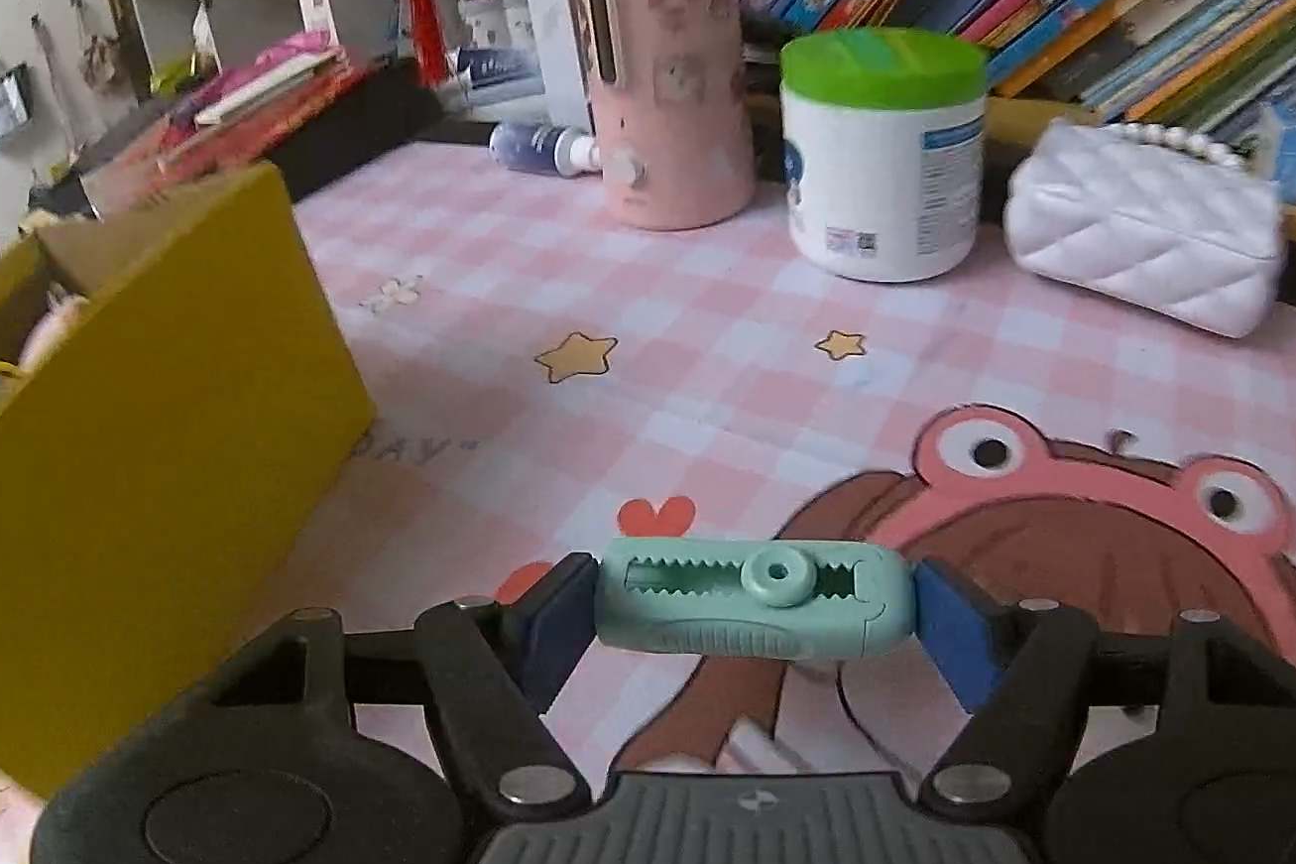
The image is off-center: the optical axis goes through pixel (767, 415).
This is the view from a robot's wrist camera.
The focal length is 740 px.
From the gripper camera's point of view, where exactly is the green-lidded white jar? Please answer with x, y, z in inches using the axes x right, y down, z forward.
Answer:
2.0, -4.5, 10.8
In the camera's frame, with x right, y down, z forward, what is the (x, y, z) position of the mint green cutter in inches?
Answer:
0.2, 1.4, 4.7
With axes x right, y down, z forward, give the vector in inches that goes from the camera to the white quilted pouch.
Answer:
6.4, -2.6, 10.1
